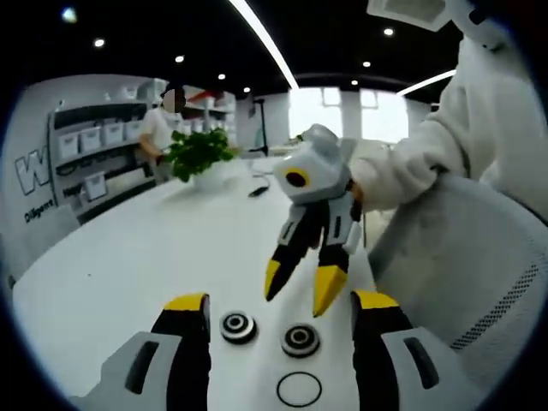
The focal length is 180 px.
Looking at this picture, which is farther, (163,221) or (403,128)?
(403,128)

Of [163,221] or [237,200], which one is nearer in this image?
[163,221]

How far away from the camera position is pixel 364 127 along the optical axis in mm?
4389

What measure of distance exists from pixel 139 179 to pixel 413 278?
2815mm

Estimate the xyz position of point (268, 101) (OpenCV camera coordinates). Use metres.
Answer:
(-0.280, -3.254, 4.754)

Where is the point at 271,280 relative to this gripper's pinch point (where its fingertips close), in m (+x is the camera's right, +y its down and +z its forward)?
(-0.010, 0.018, 0.073)

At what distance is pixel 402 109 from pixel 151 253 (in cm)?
613.6

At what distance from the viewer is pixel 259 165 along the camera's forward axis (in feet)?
4.407

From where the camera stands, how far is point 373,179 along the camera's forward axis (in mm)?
239

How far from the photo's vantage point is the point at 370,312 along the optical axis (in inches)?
2.91

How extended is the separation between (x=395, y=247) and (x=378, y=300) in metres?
0.229

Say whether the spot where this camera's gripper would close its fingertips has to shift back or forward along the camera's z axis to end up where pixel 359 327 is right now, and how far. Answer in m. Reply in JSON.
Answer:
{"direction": "back", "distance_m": 0.046}

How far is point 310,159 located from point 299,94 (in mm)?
5491

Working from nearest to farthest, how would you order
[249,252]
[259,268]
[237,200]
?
[259,268] → [249,252] → [237,200]

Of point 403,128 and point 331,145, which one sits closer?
point 331,145

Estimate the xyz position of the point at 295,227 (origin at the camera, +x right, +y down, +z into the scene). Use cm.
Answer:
(2.2, 2.1, 22.0)

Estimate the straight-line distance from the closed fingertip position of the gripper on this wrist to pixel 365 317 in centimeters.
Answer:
5.9

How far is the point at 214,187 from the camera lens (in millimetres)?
820

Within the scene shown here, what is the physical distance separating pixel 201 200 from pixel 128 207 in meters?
0.462

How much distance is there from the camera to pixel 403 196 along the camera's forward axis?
22.9 centimetres

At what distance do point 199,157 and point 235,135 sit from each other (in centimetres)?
409.9

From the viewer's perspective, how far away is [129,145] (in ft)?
5.684

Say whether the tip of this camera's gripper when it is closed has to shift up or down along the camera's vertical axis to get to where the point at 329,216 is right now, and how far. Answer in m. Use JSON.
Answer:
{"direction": "up", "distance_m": 0.052}

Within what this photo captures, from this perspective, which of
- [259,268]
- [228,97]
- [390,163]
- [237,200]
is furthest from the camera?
[228,97]

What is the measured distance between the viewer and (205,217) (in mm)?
521

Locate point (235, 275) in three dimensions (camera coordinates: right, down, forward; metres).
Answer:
(-0.070, 0.109, 0.286)

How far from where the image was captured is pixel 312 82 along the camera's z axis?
4.198 metres
